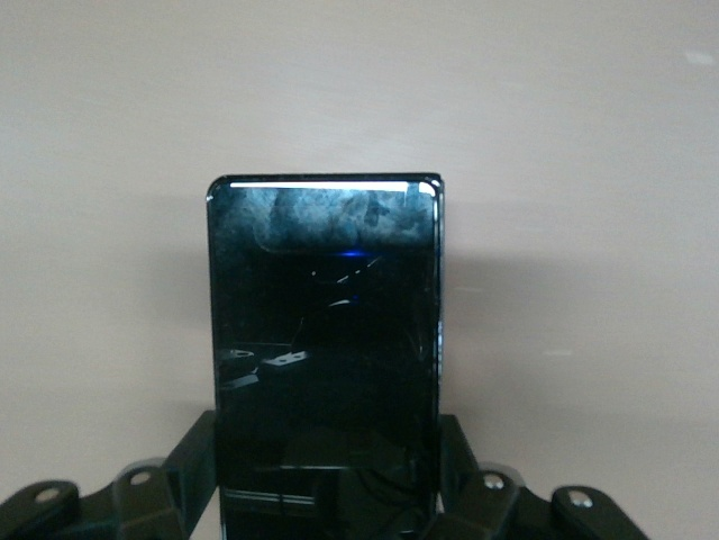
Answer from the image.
[request] which of the phone at pixel 327,326 and the surface at 419,118 does the camera see from farther away
[reply] surface at 419,118
